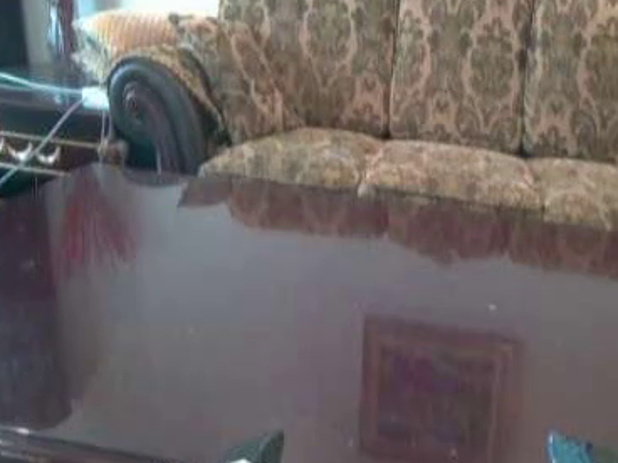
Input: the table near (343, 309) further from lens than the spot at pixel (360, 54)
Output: No.
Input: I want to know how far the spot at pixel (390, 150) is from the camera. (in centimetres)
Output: Around 201.9 cm.
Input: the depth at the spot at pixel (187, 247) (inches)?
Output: Roughly 42.0 in from the viewpoint.
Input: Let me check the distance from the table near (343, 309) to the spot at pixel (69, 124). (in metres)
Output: Best guess: 1.609 m.
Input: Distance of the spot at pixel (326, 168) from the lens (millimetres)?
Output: 1806 mm, roughly.
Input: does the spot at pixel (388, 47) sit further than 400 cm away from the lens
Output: No.
